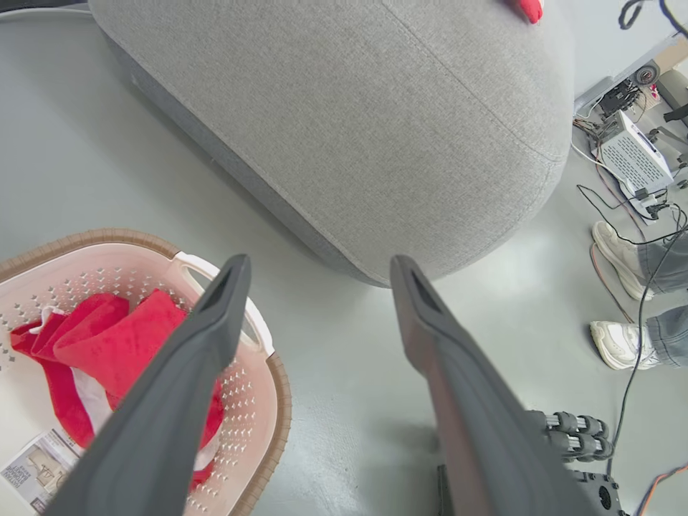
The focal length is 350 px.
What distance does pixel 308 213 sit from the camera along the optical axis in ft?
1.243

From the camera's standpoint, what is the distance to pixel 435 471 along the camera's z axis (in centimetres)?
45.1

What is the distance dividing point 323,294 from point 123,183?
0.926ft

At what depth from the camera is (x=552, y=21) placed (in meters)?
0.421

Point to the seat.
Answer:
(367, 122)

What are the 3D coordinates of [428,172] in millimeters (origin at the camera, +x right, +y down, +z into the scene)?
(71, -73, 302)

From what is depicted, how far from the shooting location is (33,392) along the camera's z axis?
26.0cm

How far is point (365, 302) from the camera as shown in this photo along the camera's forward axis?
50.6cm

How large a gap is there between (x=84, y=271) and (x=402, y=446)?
0.399 meters

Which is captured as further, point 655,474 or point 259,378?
point 655,474

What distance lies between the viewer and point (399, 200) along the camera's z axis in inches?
12.73

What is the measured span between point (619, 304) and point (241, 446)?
1062 millimetres

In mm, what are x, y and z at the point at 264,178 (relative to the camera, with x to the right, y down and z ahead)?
(-88, -88, 375)

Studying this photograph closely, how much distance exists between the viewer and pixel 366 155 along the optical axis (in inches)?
12.26

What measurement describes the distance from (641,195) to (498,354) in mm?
1229

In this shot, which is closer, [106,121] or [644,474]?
[106,121]

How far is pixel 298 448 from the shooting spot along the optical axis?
36.9 cm

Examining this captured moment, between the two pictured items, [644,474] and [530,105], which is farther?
[644,474]
